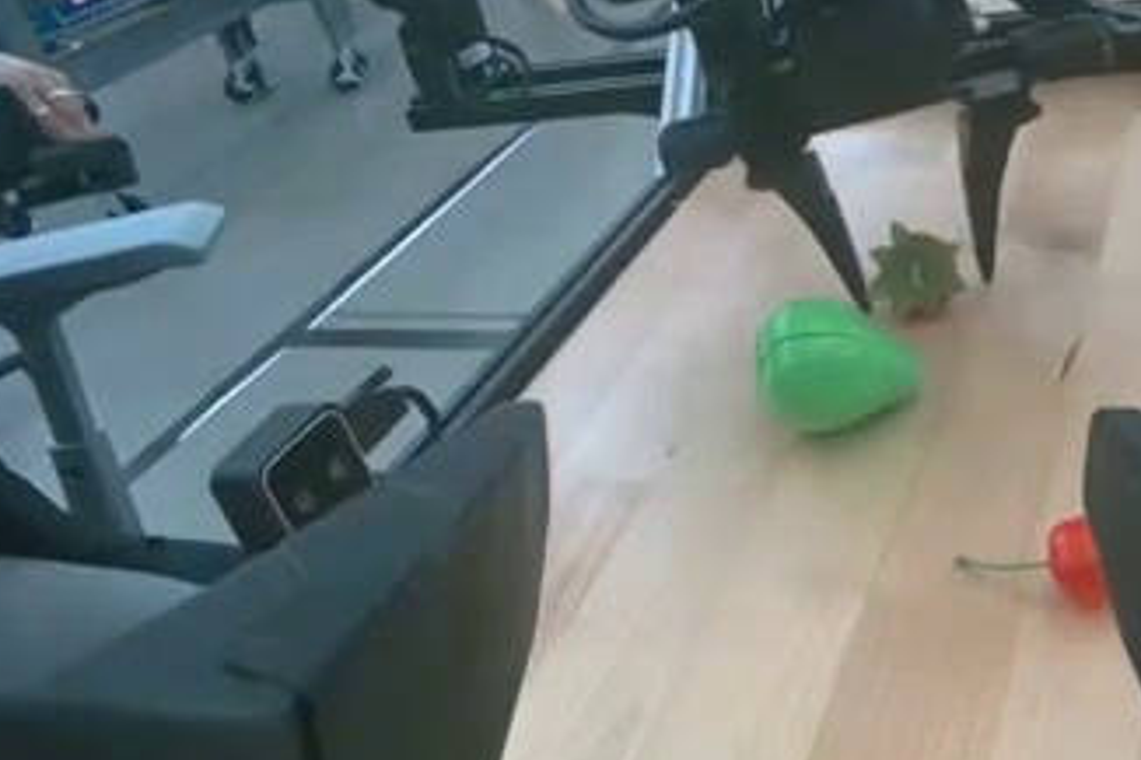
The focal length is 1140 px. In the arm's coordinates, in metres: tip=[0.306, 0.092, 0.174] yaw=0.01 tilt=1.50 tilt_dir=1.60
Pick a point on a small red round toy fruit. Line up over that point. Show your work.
Small red round toy fruit: at (1065, 565)
Spot straight below the gripper: below the picture
Error right in the picture ≈ 0.051 m
Error up in the picture ≈ 0.164 m
Picture right, in the arm's axes = (cos(yaw), sin(yaw)) = (cos(0.01), sin(0.01)) = (1.000, 0.010)
Picture up, in the arm's axes = (-sin(yaw), cos(yaw)) = (-0.010, 1.000)
Move = error right × picture right + error up × picture up = 0.051 × (1.000, 0.010) + 0.164 × (-0.010, 1.000) = (0.049, 0.165) m
Goal = tip + move = (0.306, 0.092) + (0.049, 0.165) = (0.355, 0.257) m
Length of the move = √(0.049² + 0.165²) = 0.172 m
Lined up before moving (within 0.02 m)? 0.172 ≥ 0.02, so no
